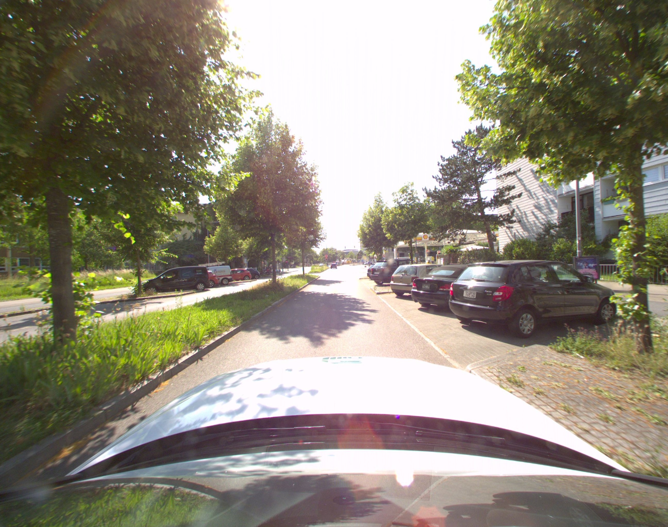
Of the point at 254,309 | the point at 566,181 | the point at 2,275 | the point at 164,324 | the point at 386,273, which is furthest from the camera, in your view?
the point at 2,275

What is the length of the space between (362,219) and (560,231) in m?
15.7

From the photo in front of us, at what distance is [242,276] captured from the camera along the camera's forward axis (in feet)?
90.4

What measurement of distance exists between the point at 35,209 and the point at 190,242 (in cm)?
4724

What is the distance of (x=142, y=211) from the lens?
4120mm

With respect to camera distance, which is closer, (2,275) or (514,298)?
(514,298)

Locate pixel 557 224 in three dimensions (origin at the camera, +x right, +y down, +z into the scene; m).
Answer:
(18.22, -3.13, 20.86)

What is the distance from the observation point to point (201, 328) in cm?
475

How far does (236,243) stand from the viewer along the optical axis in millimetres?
24966

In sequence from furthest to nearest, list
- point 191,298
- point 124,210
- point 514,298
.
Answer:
point 191,298
point 514,298
point 124,210

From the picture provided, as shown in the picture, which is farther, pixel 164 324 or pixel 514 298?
pixel 164 324

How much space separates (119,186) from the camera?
10.8 feet

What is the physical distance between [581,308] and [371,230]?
1888cm

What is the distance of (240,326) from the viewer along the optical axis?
583 cm

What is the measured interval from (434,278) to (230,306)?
6.33 meters

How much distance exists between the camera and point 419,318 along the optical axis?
22.2 feet

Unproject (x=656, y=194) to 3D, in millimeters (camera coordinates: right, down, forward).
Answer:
(17142, -3597, 13477)

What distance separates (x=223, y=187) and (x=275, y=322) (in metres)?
3.84

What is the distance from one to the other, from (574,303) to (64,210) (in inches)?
354

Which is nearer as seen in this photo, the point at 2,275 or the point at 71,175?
the point at 71,175

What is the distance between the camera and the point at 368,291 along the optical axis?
43.9 feet

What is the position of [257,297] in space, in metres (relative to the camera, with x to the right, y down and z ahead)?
(-3.19, 1.39, 9.79)

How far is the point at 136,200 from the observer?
333cm
